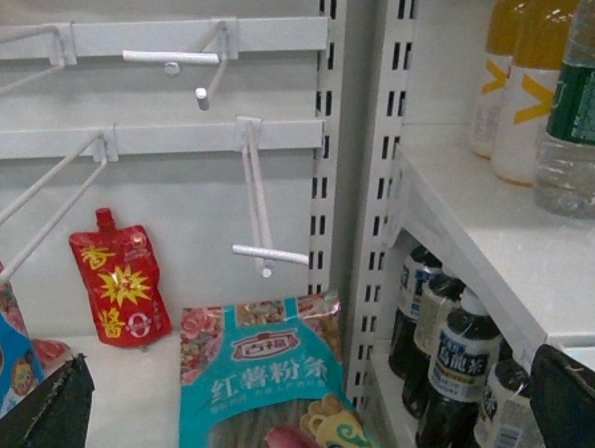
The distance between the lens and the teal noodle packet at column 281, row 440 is 0.467 m.
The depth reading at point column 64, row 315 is 0.647 m.
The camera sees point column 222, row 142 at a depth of 0.557 m.
